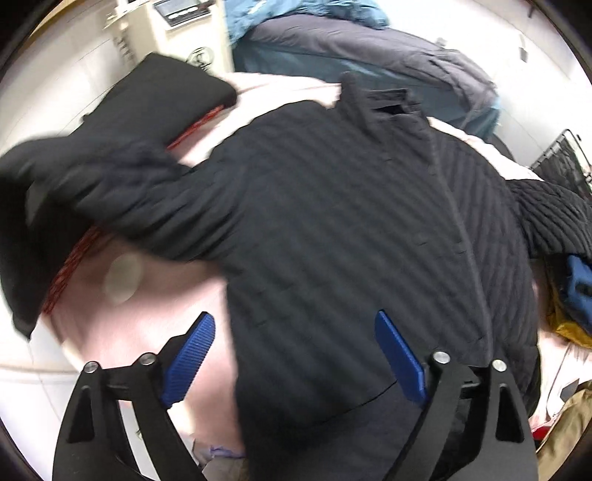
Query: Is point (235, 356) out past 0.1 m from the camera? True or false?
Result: true
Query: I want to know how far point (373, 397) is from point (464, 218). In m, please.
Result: around 0.270 m
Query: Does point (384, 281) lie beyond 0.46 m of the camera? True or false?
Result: false
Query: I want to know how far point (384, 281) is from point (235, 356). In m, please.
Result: around 0.173 m
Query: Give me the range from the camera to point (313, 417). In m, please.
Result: around 0.174 m
